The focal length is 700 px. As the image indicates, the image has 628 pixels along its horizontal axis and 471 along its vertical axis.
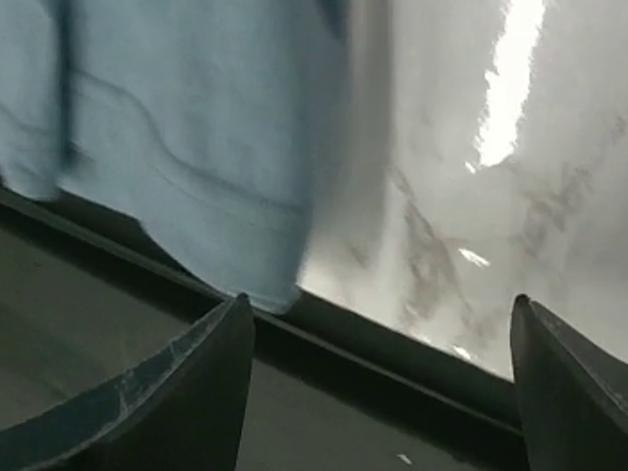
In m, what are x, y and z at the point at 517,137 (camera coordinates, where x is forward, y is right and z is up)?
(0.147, 0.044, 0.021)

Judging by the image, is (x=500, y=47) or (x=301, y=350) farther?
(x=301, y=350)

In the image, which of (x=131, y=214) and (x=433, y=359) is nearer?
(x=433, y=359)

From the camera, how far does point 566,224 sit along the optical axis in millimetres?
147

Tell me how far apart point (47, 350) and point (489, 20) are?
0.706ft

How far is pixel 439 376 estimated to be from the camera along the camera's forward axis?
0.18m

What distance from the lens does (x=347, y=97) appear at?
0.558 feet

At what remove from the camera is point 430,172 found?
0.535 ft

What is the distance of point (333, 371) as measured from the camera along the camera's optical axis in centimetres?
20.1

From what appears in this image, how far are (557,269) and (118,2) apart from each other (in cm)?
14.4

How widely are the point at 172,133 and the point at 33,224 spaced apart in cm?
11.8

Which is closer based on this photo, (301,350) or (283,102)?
(283,102)

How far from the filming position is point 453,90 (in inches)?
6.02

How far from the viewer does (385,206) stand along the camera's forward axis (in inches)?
6.82

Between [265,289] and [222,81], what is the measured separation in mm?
49

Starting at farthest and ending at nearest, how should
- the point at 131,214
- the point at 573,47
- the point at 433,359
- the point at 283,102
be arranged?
the point at 131,214 → the point at 433,359 → the point at 283,102 → the point at 573,47

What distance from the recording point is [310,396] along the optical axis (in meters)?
0.21

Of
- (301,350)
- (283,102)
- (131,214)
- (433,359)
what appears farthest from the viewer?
(131,214)

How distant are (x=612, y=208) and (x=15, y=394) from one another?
0.847 feet

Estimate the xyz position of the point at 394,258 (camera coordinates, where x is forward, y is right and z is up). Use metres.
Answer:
(0.176, 0.021, -0.006)

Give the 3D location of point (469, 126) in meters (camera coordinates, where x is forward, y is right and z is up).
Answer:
(0.153, 0.035, 0.024)

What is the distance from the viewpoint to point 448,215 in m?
0.16

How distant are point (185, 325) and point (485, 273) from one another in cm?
10.8
